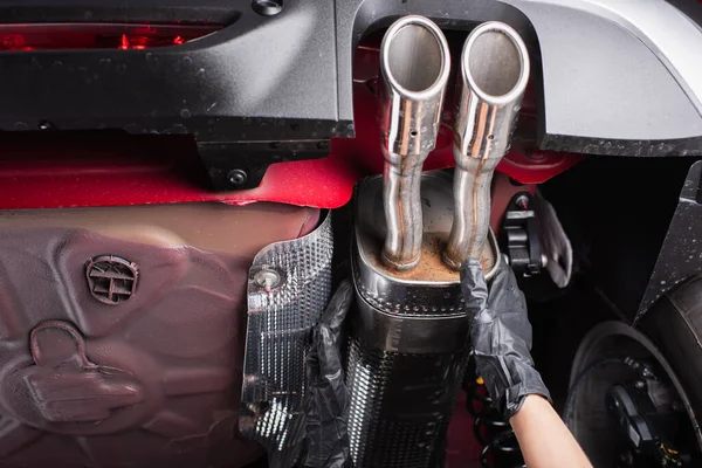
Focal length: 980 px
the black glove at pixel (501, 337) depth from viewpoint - 114.4 cm
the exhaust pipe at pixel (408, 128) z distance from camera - 101.6 cm
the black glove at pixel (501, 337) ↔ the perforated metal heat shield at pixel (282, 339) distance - 27.5 cm
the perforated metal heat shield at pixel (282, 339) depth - 122.8 cm
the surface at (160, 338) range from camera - 121.9 cm
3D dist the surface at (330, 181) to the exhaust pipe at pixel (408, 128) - 17.7 cm
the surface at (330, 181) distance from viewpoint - 116.4 cm
